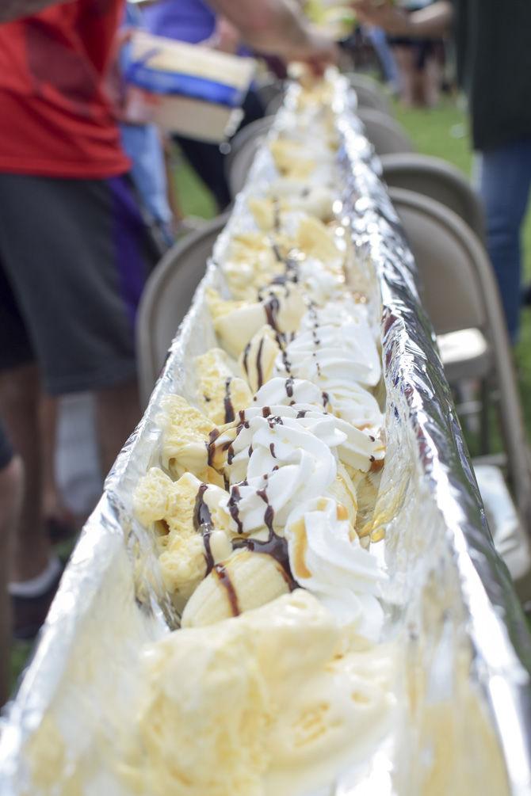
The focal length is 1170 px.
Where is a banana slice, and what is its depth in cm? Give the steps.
Position in the image: (235, 588)
Endpoints: (182, 616), (280, 565)
Apparent span = √((280 - 182)² + (616 - 565)²) = 110 px
Real span ≈ 5.0 cm
Distance = focal length · real span / apparent span = 1170 · 5.0 / 110 = 53.2 cm
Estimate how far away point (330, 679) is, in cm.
49.9
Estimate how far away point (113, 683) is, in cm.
48.6
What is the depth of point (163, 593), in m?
0.545
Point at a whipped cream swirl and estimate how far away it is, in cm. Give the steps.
Position in the image: (288, 462)
Endpoints: (225, 504), (353, 427)
Apparent span = √((353 - 225)² + (504 - 427)²) = 149 px
Real span ≈ 7.5 cm
Distance = focal length · real span / apparent span = 1170 · 7.5 / 149 = 58.9 cm
